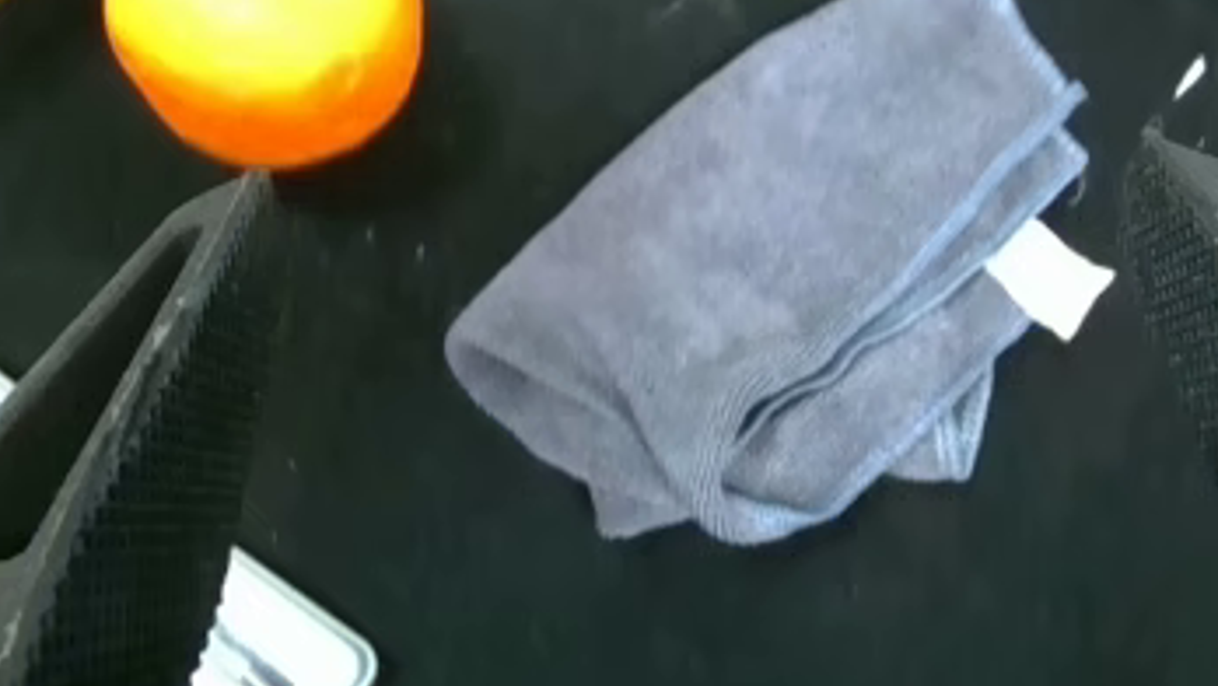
Is the grey towel located at <729, 341> less wide than 0.09 m?
=> no
The small white tag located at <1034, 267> stays put; if you carried the grey towel located at <729, 341> there, would you move it right or left across the image?
=> right
